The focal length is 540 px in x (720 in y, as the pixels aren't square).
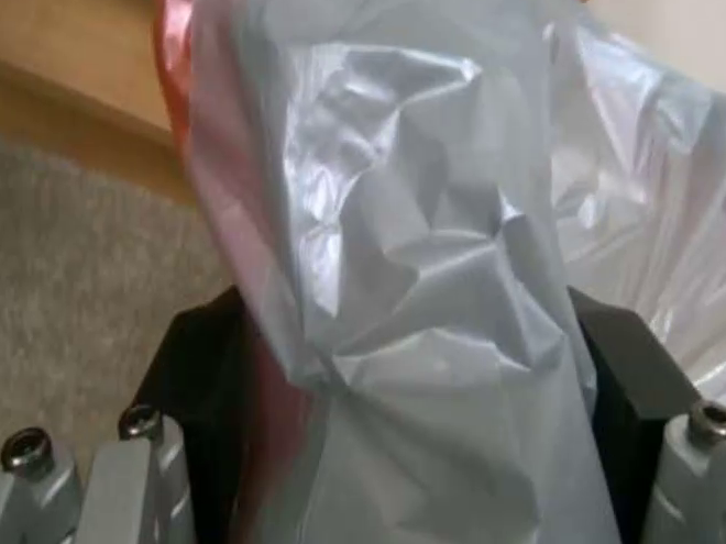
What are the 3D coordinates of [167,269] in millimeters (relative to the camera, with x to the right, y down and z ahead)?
(-145, -1, 396)

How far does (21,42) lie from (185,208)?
0.442 feet

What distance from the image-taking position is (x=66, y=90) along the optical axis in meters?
0.353

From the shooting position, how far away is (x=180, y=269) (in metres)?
0.401

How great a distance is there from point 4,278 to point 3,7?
0.136 metres

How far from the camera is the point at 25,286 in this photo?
34.8 cm

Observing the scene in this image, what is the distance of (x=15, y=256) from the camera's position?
0.352 metres

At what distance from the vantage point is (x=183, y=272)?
0.402 metres

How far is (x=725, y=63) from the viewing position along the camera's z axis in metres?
0.687

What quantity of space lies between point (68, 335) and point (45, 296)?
1.02 inches

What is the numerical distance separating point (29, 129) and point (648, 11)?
2.152 feet

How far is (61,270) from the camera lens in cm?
36.2

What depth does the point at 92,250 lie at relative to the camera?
1.237 feet

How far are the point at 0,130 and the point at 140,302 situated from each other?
13.3 centimetres

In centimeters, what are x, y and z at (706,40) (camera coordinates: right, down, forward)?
(41.7, -21.1, 67.0)

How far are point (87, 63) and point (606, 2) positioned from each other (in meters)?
0.569

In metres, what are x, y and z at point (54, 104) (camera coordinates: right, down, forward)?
(-0.212, -0.086, 0.365)

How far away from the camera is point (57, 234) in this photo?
36.9 cm
